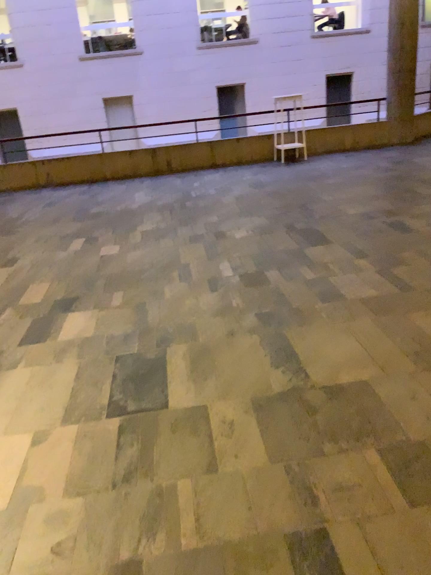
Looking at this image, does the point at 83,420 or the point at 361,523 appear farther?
the point at 83,420

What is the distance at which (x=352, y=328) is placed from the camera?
281 cm

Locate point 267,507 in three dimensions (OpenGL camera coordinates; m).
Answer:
(0.18, -0.79, -1.67)

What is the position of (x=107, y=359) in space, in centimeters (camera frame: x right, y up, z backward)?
(-62, -45, -278)

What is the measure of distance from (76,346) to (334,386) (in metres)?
1.60

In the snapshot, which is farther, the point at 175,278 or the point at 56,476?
the point at 175,278

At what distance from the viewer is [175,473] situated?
1.86 meters

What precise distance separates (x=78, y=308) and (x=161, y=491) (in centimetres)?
206

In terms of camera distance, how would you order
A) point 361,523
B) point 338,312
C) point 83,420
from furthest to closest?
point 338,312, point 83,420, point 361,523

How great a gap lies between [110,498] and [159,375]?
844 mm

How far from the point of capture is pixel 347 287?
3357mm

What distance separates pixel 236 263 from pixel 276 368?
5.73 ft

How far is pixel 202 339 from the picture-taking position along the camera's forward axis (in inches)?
113

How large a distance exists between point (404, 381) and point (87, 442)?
1.48 metres

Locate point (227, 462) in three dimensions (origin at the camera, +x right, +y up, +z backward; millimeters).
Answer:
(48, -718, -1890)

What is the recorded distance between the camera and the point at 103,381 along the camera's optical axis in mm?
2539

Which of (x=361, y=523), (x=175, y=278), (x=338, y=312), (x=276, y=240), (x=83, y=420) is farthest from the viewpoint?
(x=276, y=240)

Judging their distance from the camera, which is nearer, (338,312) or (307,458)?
(307,458)

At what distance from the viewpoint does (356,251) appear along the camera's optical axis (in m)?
4.05

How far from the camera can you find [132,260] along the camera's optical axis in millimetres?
4512

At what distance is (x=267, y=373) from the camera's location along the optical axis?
2469 mm

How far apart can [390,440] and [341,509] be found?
41 centimetres

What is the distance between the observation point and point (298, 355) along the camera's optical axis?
2.60 m
